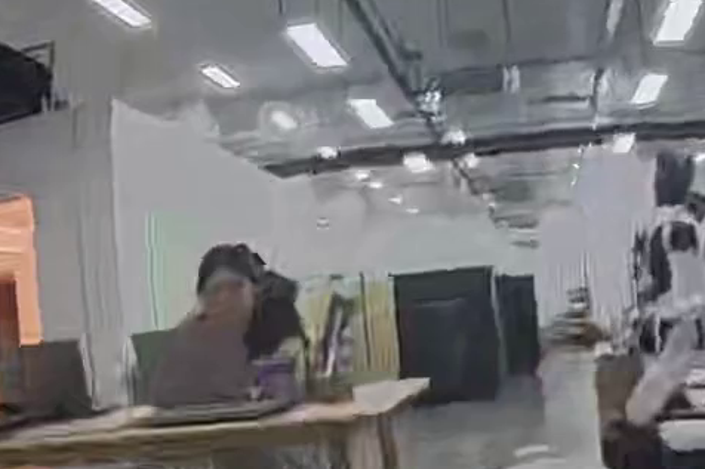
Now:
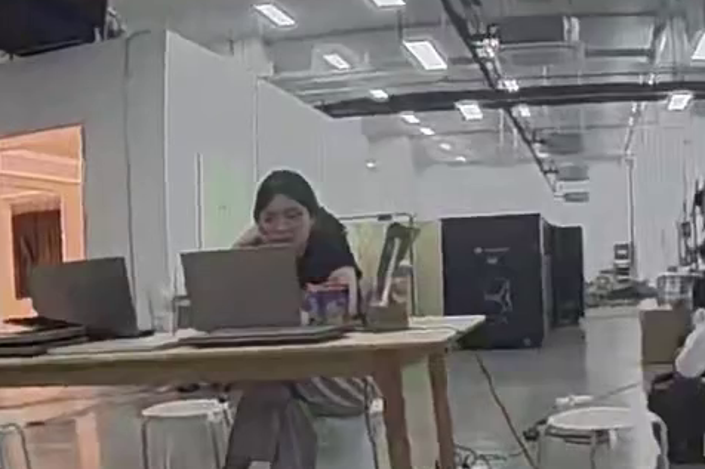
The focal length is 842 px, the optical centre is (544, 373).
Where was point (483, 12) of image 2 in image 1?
[424, 66]
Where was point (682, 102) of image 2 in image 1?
[625, 145]
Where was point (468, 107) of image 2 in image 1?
[415, 160]
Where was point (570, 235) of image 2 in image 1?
[523, 284]
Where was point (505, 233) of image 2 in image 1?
[457, 285]
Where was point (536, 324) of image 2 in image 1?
[492, 375]
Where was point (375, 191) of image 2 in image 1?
[326, 248]
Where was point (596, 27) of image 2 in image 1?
[536, 74]
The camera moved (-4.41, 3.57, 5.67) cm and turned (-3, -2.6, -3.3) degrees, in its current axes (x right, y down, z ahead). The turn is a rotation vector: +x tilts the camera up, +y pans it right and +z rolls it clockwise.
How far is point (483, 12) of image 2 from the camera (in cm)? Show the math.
Same point in image 1: (424, 66)
Lens distortion: too large to triangulate
Depth by eye ≈ 823.8 cm
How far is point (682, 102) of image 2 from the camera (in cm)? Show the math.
Same point in image 1: (625, 145)
Lens distortion: too large to triangulate
Depth by eye ≈ 760.7 cm
